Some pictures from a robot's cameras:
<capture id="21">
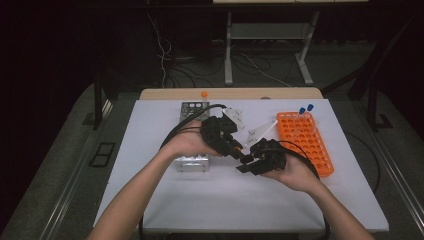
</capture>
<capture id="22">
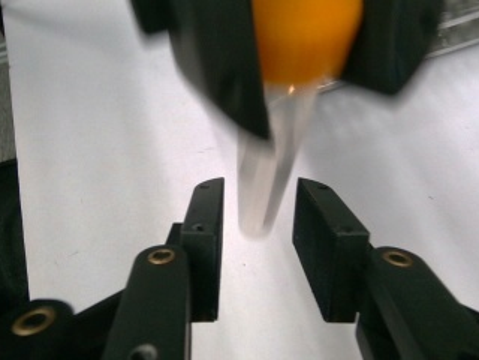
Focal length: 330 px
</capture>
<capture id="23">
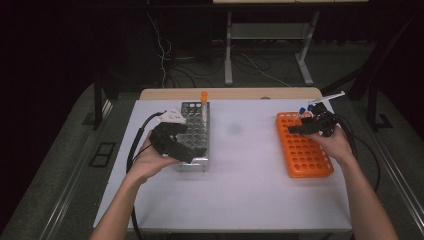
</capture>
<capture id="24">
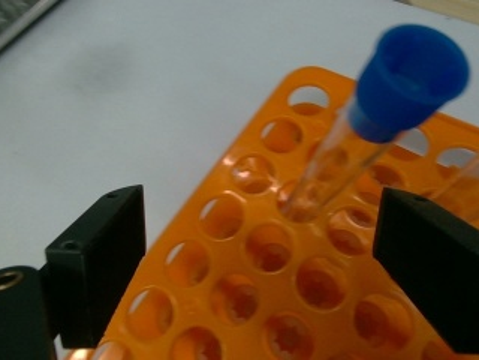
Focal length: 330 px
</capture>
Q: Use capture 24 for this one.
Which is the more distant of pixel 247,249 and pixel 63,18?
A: pixel 63,18
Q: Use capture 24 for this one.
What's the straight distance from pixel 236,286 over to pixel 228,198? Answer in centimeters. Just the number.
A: 3.5
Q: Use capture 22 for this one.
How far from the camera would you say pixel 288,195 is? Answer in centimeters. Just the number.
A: 21.3
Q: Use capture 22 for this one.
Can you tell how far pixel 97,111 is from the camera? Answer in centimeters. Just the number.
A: 23.9
